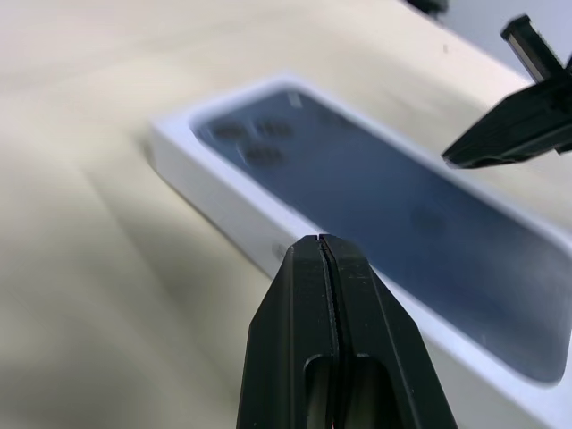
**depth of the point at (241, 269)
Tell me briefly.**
The distance between the lens and the point at (241, 269) is 14.5 centimeters.

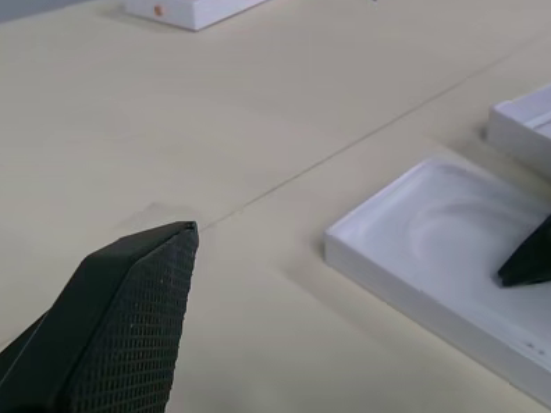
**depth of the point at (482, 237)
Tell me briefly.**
The distance between the lens and the point at (482, 237) is 27.3 centimeters.

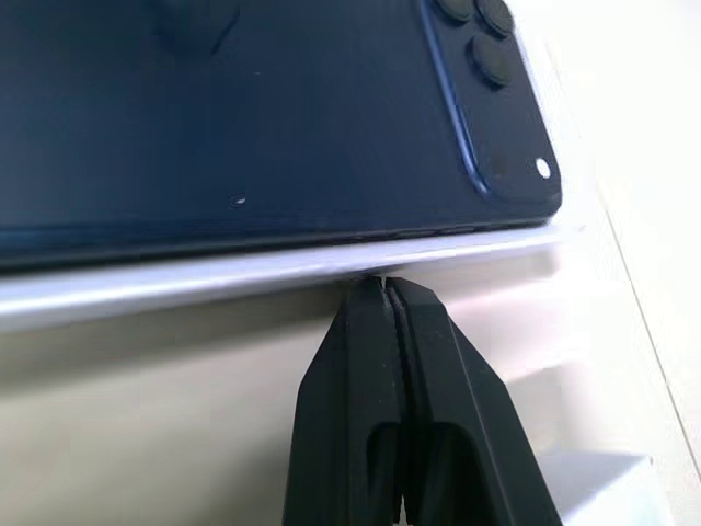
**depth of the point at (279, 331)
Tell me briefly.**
The distance between the lens and the point at (279, 331) is 9.3 centimeters.

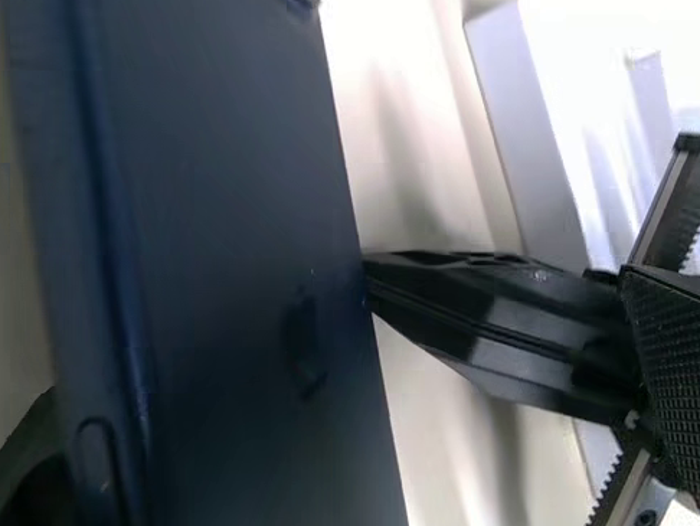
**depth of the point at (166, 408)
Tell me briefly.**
The distance between the lens and the point at (166, 408) is 6.2 centimeters.

